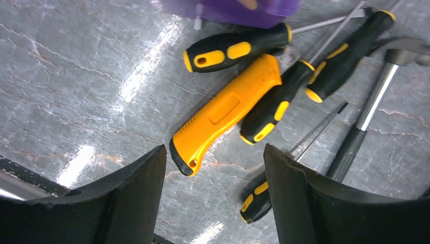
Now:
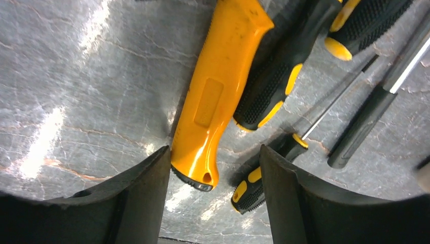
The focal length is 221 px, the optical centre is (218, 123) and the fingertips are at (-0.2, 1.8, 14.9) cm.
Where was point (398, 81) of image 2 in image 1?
[366, 122]
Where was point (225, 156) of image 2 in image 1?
[237, 171]
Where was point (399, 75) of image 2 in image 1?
[365, 118]
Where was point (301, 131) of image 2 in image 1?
[296, 156]
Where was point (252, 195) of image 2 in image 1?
[257, 205]
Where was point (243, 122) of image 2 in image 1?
[245, 134]
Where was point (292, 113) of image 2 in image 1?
[289, 141]
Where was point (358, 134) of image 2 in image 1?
[342, 163]
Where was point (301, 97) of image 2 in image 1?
[295, 129]
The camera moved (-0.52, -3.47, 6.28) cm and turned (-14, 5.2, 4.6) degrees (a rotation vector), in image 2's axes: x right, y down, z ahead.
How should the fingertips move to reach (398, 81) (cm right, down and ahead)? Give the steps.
Match in image 1: (366, 122)
Lens distortion: small
Without the rotation = (366, 122) rotated by (14, -5.2, -4.6) degrees = (341, 57)
Shift in x = 341 - 398 = -57 px
Pixels from centre = 341 - 218 = 123 px
Depth = (focal length × move right - pixels from centre × move ahead) / shift = (221 × (-0.52) - 123 × 6.28) / (-57) = (-114.92 - 772.44) / (-57) = -887.36 / (-57) = 15.6 cm
Right of the camera ≈ 12.9 cm
Down from the camera ≈ -3.0 cm
Offset = (right, down, depth) - fingertips = (12.9, -3.0, 15.6) - (-0.2, 1.8, 14.9) = (13.1, -4.8, 0.7) cm
Is that point where the fingertips would close? no
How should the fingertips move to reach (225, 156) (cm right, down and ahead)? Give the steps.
Match in image 1: (237, 171)
Lens distortion: small
Without the rotation = (237, 171) rotated by (14, -5.2, -4.6) degrees = (218, 115)
Shift in y = 115 - 156 = -41 px
Pixels from centre = 115 - 123 = -8 px
Depth = (focal length × move down - pixels from centre × move ahead) / shift = (221 × (-3.47) - (-8) × 6.28) / (-41) = (-766.87 - (-50.24)) / (-41) = -716.63 / (-41) = 17.5 cm
Right of the camera = (x - centre x) × depth / focal length = (225 - 218) × 17.5 / 221 = 0.6 cm
Down from the camera = (y - centre y) × depth / focal length = (156 - 123) × 17.5 / 221 = 2.6 cm
Offset = (right, down, depth) - fingertips = (0.6, 2.6, 17.5) - (-0.2, 1.8, 14.9) = (0.8, 0.8, 2.6) cm
Is that point where the fingertips would close? no
